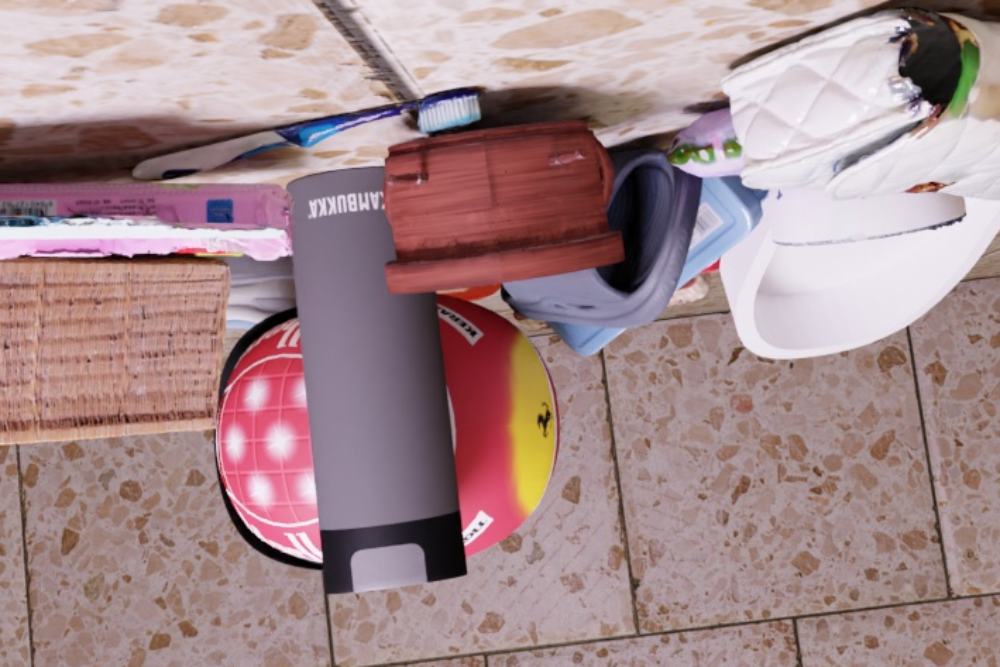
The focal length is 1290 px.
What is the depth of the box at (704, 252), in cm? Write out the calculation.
Edge pixels: (572, 349), (748, 188)
Real span parallel to the image plane ≈ 16.2 cm
Span in the image = sqrt((748 - 572)^2 + (349 - 188)^2) = 239 px
Distance = focal length * real span / span in the image = 1290 * 16.2 / 239 = 87.4 cm
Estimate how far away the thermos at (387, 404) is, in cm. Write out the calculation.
Edge pixels: (355, 168), (395, 587)
Real span parallel to the image plane ≈ 24.8 cm
Span in the image = sqrt((395 - 355)^2 + (587 - 168)^2) = 421 px
Distance = focal length * real span / span in the image = 1290 * 24.8 / 421 = 76.0 cm
